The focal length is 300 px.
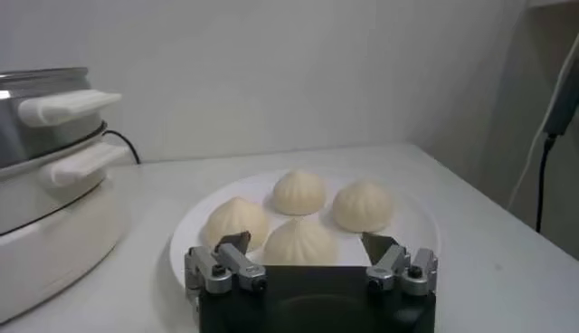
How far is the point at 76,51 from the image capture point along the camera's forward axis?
0.59 metres

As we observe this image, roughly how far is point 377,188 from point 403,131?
13.60 inches

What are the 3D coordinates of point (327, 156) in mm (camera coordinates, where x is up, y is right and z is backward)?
(26, 77, -653)

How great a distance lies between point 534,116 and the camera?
0.68 metres

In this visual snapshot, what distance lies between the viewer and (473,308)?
27.1cm

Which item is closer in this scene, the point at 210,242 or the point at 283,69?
the point at 210,242

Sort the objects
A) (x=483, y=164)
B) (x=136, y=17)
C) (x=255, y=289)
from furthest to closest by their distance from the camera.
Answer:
(x=483, y=164)
(x=136, y=17)
(x=255, y=289)

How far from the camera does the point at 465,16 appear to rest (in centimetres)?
58.4

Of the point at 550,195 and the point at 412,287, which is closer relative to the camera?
the point at 412,287

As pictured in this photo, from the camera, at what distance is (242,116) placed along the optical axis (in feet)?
2.11

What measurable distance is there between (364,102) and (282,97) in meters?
0.18

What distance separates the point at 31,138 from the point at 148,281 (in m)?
0.18

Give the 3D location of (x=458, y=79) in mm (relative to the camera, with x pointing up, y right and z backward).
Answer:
(191, 356, -634)

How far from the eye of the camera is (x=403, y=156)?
2.060ft

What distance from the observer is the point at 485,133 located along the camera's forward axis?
0.69m

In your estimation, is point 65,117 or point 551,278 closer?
point 65,117

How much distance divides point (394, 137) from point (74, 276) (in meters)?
0.62

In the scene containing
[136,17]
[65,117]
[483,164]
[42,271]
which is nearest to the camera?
[65,117]

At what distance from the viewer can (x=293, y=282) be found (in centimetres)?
14.9

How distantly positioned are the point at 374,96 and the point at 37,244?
1.961 feet

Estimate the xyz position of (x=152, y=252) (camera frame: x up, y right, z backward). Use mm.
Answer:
(-108, -179, -375)

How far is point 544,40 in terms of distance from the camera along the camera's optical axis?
60.9 cm

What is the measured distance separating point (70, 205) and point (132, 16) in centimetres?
42.4
